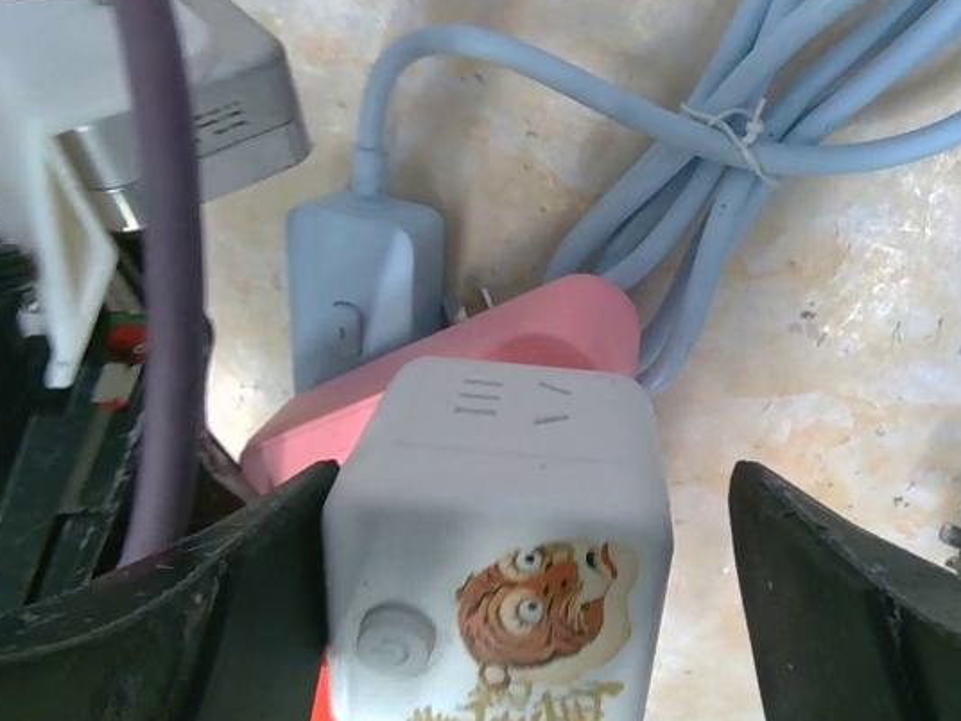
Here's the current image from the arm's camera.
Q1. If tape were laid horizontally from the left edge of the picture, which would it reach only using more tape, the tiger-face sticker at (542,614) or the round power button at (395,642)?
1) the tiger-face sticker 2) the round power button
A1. 1

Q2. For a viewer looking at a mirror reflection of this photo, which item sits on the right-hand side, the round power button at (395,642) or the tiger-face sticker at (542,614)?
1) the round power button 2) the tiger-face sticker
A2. 1

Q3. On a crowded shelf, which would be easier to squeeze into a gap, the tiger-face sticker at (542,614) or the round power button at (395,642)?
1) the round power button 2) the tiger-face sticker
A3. 1

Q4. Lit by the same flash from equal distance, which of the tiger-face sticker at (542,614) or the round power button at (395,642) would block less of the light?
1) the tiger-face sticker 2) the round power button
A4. 2

